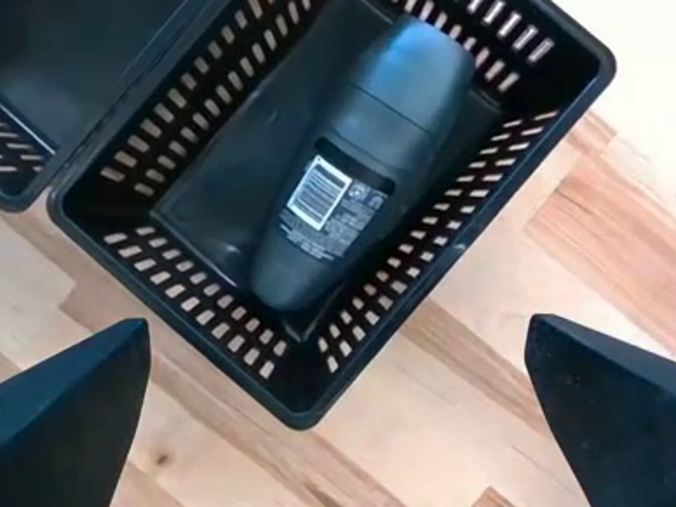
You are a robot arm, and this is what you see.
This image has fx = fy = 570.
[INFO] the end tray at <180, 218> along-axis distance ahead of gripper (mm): 132
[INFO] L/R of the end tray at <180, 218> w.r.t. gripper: left
